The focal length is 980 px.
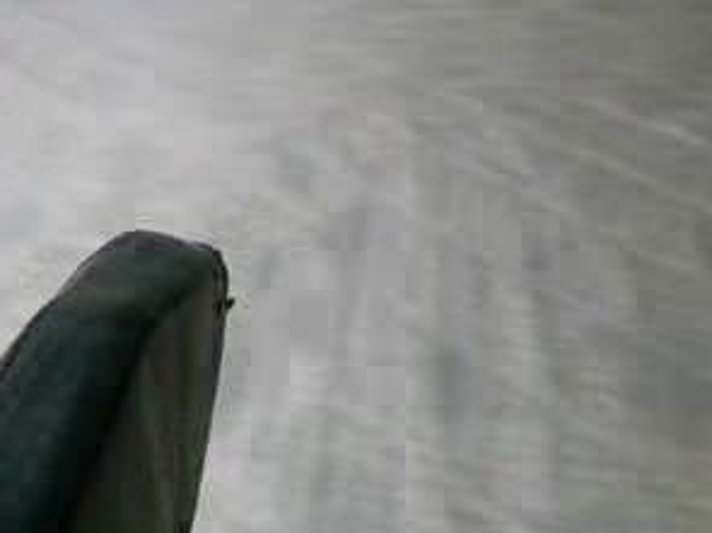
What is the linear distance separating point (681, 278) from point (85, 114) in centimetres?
58.1

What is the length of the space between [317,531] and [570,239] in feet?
1.108

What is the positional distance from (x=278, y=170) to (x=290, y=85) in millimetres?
167

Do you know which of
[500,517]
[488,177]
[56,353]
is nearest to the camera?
[56,353]

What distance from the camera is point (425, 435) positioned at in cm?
62.1

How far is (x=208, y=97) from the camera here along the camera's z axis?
994mm

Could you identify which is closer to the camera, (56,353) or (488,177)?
(56,353)

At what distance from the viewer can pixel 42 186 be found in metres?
0.867

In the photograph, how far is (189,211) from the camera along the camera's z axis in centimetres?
82.8

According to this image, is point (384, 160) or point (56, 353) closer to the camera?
point (56, 353)

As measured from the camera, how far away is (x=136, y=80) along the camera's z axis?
1.029 m

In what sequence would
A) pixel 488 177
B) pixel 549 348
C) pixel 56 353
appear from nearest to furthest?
1. pixel 56 353
2. pixel 549 348
3. pixel 488 177

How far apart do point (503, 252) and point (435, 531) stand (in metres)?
0.274

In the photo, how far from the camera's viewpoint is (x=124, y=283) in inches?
3.36

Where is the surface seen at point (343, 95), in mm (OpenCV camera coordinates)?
(-11, -173, 993)

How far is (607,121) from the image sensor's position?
936 millimetres

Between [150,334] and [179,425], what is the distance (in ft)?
0.049

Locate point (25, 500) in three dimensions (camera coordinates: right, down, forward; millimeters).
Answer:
(-20, 14, 63)

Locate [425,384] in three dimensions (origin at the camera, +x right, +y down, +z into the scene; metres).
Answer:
(0.047, 0.077, 0.657)

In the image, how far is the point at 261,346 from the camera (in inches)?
27.25

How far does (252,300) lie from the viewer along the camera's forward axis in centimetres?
73.1

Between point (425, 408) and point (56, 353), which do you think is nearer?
point (56, 353)

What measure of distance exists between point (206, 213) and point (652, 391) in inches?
15.15
